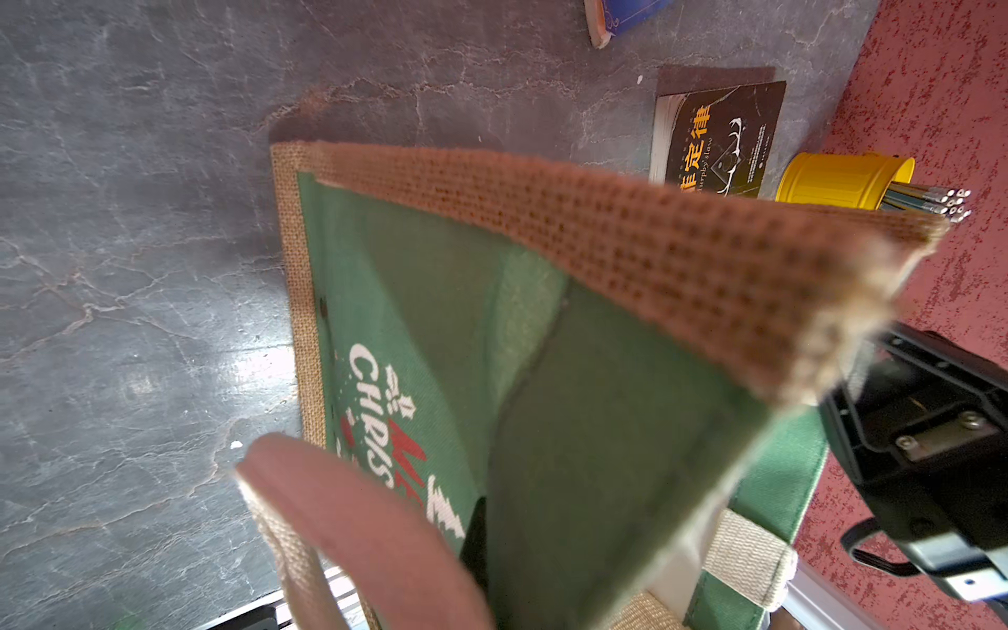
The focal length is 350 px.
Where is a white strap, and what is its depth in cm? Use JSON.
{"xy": [751, 558], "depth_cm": 21.6}
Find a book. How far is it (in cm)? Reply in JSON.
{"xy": [715, 127], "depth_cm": 37.5}
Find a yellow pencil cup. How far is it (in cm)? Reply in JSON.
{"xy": [831, 180], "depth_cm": 47.8}
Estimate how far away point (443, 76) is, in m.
0.231
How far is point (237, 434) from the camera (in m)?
0.238
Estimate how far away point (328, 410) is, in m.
0.232
